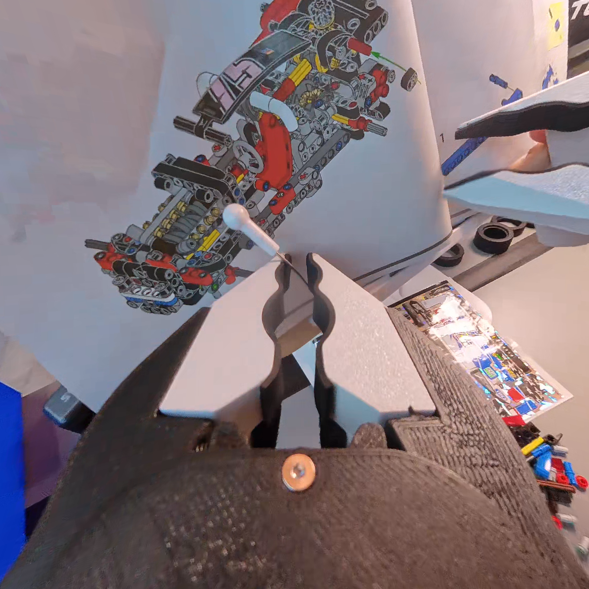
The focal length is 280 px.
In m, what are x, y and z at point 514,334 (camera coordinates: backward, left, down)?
(-0.304, -0.243, 0.043)

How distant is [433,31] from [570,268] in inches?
13.84

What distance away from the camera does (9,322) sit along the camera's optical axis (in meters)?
0.126

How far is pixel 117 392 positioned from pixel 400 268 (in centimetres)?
15.6

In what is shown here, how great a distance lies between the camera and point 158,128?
0.380ft

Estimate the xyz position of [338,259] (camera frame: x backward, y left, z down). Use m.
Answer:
(-0.157, -0.025, -0.020)

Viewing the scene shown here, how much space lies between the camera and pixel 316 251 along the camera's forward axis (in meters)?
0.151

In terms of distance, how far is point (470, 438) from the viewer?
6.0 cm

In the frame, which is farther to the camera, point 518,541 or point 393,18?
point 393,18

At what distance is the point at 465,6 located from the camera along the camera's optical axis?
0.139m

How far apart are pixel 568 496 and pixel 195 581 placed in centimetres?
31.0

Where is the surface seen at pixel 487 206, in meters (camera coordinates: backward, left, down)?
(-0.131, -0.094, -0.043)

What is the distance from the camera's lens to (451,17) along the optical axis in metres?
0.139

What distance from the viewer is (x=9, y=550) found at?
10.27 inches

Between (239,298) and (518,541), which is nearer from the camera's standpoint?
(518,541)

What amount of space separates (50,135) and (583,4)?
17.38 inches

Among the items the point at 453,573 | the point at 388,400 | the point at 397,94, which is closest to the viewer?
the point at 453,573

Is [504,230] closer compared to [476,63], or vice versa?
[476,63]

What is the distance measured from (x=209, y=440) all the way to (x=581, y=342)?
0.385 metres

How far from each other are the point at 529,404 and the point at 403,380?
0.282m

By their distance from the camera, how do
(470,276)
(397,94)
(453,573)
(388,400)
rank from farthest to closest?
(470,276) > (397,94) > (388,400) > (453,573)

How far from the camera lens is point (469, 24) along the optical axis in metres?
0.143

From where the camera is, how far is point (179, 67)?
0.353 feet
